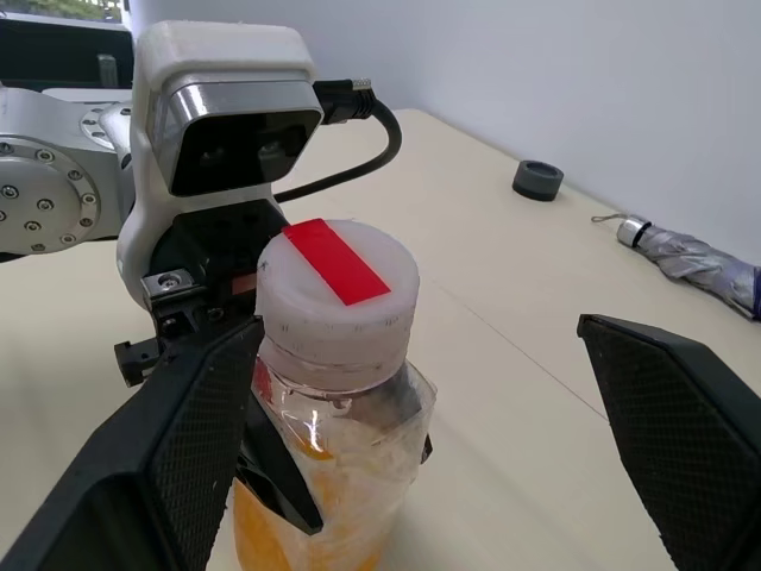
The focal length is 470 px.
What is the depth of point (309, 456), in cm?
13.2
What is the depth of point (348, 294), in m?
0.114
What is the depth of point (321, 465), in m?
0.133
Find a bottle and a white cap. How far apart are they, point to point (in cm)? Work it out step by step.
Bottle: pixel (337, 386), depth ≈ 12.2 cm
White cap: pixel (326, 344), depth ≈ 11.2 cm
Difference in the image plane ≈ 1.2 cm
Depth difference = 12.2 - 11.2 = 1.0 cm
Straight-line distance = sqrt(difference in the image plane^2 + depth difference^2) = sqrt(1.2^2 + 1.0^2) = 1.6 cm
